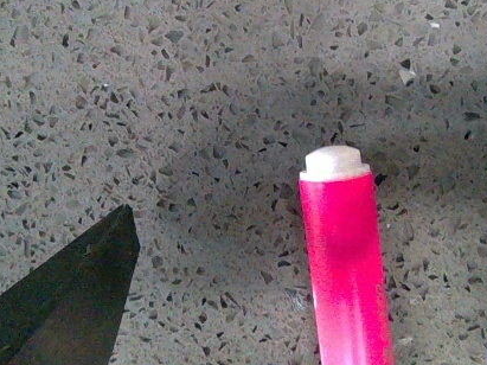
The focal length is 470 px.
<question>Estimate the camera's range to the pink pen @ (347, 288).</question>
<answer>Roughly 9 centimeters from the viewpoint.</answer>
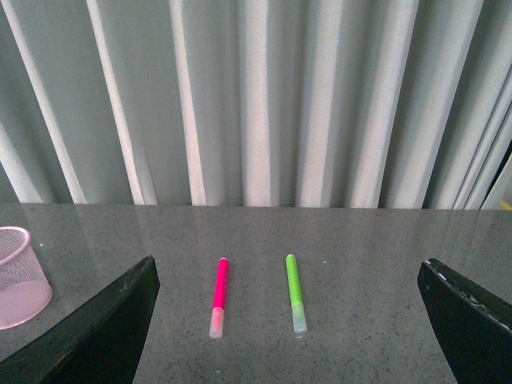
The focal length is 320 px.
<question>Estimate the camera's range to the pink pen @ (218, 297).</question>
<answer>Roughly 43 centimeters from the viewpoint.</answer>
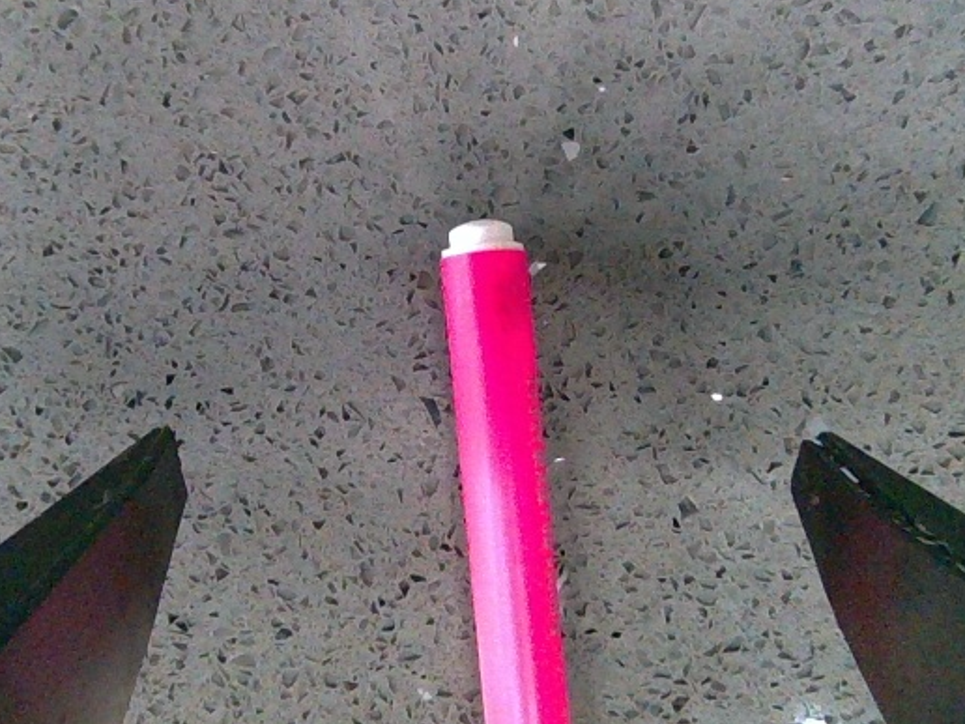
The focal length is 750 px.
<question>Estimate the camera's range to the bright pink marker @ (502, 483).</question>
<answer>Roughly 13 centimeters from the viewpoint.</answer>
